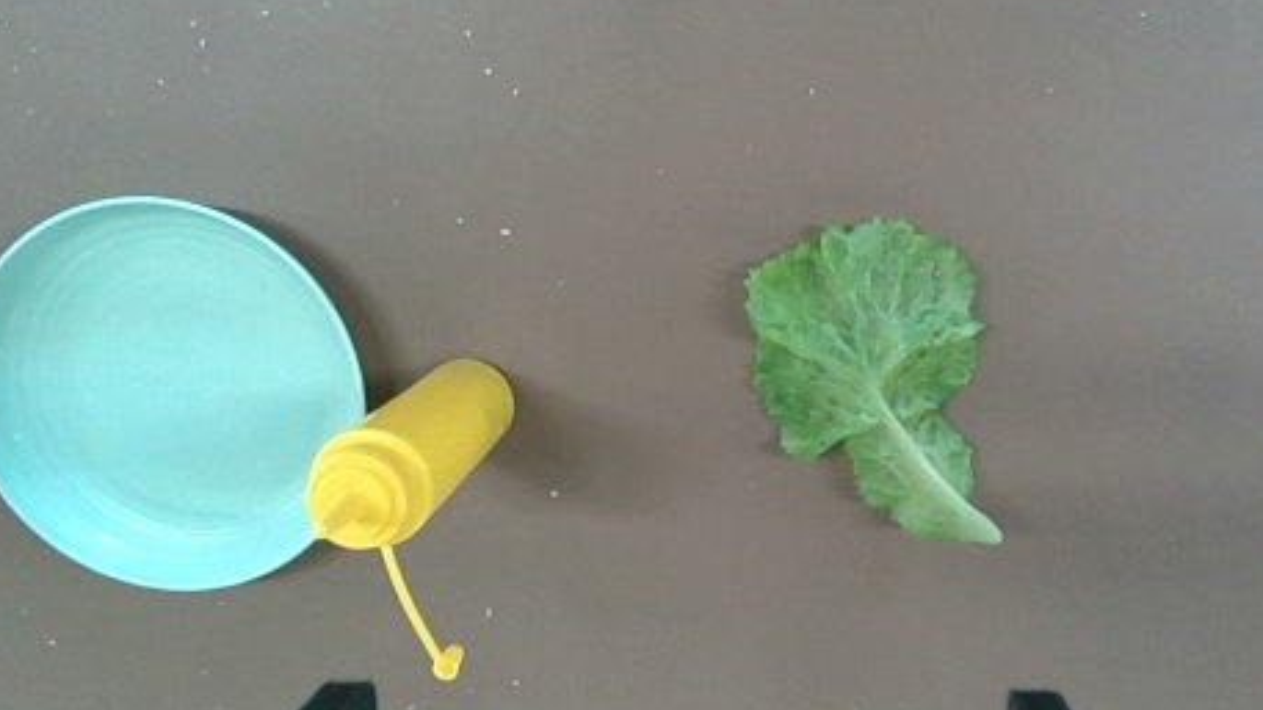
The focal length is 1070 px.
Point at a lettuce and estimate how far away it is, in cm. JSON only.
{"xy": [866, 327], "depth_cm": 51.7}
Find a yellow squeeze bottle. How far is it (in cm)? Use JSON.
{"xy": [382, 479], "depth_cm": 39.2}
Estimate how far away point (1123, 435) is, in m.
0.541
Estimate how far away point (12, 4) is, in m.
0.506
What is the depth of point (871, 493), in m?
0.532
